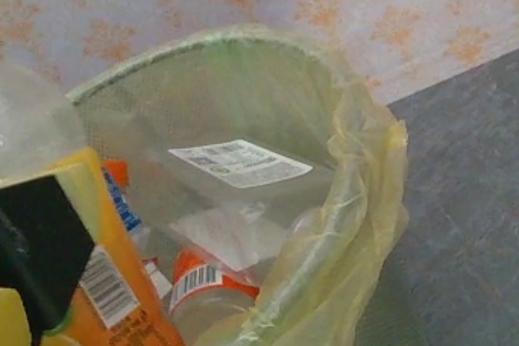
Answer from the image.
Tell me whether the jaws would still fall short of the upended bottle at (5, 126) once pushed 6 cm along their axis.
Yes.
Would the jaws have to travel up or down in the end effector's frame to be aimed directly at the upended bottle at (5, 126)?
Down.
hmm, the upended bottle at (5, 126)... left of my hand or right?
left
